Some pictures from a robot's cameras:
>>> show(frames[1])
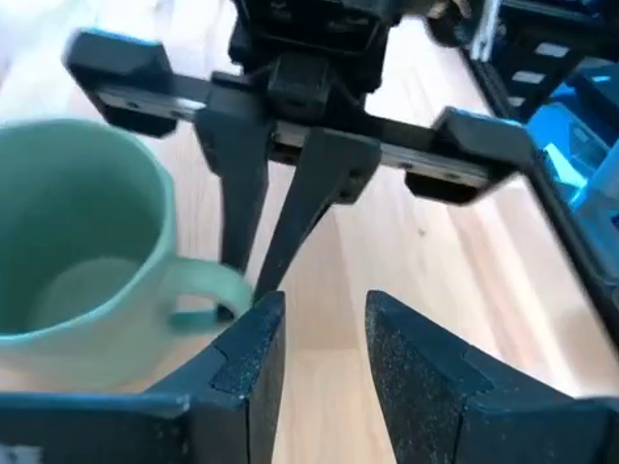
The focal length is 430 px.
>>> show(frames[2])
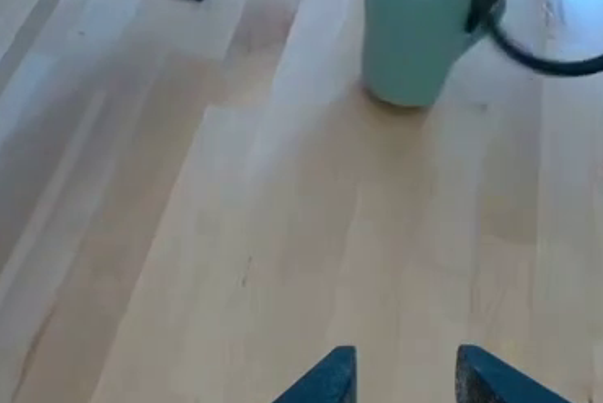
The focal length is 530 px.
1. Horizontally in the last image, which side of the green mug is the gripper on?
Left.
